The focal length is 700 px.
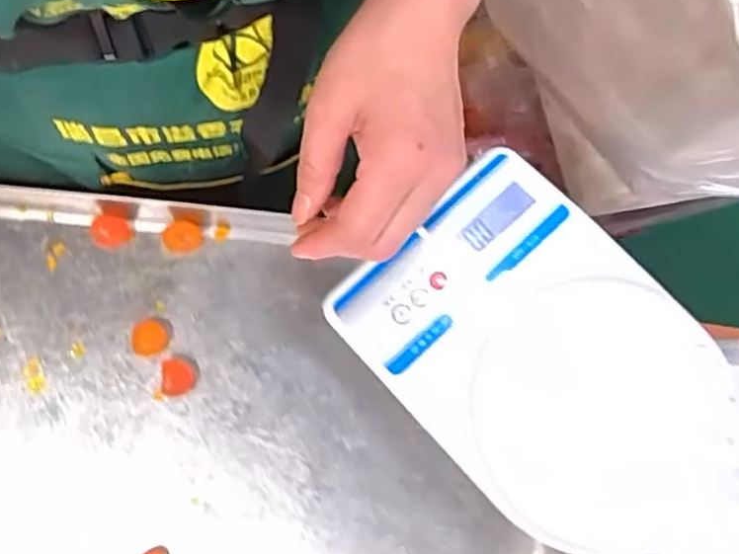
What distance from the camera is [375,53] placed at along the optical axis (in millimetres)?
300

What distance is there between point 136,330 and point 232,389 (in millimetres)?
76

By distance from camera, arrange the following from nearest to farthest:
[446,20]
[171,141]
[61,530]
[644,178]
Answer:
[446,20]
[171,141]
[61,530]
[644,178]

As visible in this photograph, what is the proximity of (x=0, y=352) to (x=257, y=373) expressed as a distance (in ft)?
0.572

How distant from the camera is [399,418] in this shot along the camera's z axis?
1.541 ft

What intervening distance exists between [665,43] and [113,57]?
0.354 m

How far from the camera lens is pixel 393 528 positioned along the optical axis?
0.461m

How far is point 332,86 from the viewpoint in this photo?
1.010 ft

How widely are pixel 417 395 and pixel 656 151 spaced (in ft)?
0.777

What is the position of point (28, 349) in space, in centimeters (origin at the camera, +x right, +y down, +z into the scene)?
(-23.0, 4.9, 45.3)

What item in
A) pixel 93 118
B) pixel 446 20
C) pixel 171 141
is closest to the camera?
pixel 446 20

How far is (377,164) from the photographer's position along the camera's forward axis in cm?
29.8

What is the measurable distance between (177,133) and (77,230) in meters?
0.138

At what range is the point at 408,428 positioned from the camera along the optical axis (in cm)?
47.0

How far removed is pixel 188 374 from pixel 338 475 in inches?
4.58

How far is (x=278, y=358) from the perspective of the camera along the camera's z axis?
18.46 inches

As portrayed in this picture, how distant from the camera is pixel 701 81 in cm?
45.2

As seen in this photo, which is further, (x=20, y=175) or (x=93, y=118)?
(x=20, y=175)

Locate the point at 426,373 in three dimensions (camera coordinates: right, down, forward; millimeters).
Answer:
(31, 54, 410)

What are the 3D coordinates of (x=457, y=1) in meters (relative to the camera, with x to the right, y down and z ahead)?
(0.040, -0.126, 0.317)

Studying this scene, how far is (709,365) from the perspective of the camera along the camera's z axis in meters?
0.398

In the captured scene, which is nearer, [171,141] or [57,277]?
[171,141]
